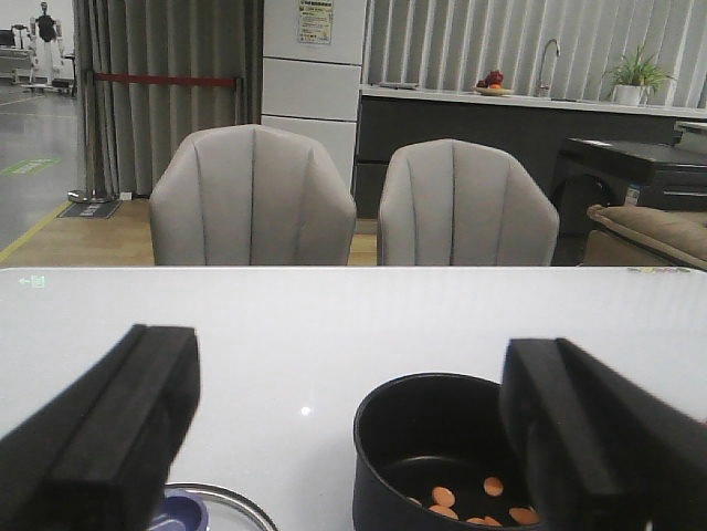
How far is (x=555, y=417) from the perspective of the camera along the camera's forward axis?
0.084 metres

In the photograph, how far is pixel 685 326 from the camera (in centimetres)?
82.2

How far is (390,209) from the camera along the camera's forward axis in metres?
1.304

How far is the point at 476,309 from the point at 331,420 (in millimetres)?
358

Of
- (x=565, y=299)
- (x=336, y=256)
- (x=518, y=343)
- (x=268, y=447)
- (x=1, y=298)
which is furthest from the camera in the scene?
(x=336, y=256)

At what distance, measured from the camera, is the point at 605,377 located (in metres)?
0.086

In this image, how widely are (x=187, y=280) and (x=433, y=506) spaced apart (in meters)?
0.531

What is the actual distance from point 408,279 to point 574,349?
2.687 ft

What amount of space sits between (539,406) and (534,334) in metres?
0.712

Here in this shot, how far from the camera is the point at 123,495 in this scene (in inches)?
2.78

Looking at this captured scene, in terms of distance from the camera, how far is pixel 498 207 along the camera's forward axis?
55.94 inches

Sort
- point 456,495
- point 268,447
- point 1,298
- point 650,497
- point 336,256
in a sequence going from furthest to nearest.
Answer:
point 336,256 → point 1,298 → point 268,447 → point 456,495 → point 650,497

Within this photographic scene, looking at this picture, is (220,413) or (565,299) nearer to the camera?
(220,413)

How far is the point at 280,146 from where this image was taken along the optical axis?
1.365 m

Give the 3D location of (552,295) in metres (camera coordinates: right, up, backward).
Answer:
(0.326, -0.090, -0.895)

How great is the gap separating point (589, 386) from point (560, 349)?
0.038 ft

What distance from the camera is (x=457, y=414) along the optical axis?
0.472 meters

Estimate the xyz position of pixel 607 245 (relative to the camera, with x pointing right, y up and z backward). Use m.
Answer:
(0.828, -0.013, -1.789)

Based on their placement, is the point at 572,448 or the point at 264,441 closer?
the point at 572,448

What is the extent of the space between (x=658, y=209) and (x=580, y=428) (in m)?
2.087

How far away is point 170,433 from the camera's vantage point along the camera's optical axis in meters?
0.089

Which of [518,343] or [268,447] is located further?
[268,447]

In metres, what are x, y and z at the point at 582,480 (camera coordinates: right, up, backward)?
(0.031, -0.032, -0.074)
